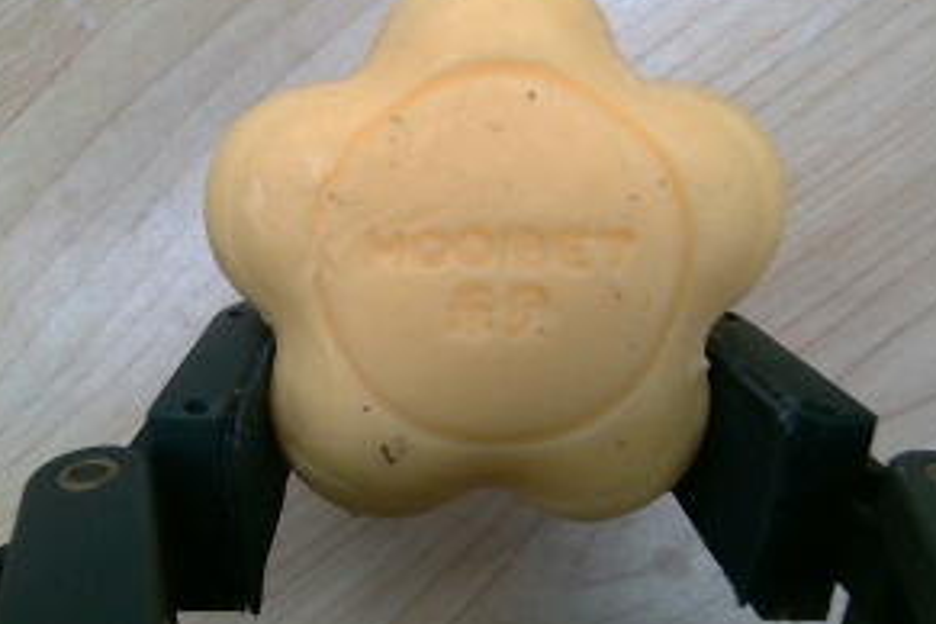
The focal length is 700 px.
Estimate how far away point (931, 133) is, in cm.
11.9
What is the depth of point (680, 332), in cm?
6.5
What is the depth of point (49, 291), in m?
0.13
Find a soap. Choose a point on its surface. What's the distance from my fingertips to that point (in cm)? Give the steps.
Where the fingertips would meet: pixel (464, 350), depth ≈ 11.2 cm
Soap: pixel (493, 210), depth ≈ 6.0 cm
Ahead = object depth - fingertip depth = 6.0 - 11.2 = -5.2 cm
Right of the fingertips ≈ -0.2 cm
Down from the fingertips ≈ -1.3 cm
Distance = √(ahead² + right² + down²) = √((-5.2)² + (-0.2)² + (-1.3)²) = 5.4 cm
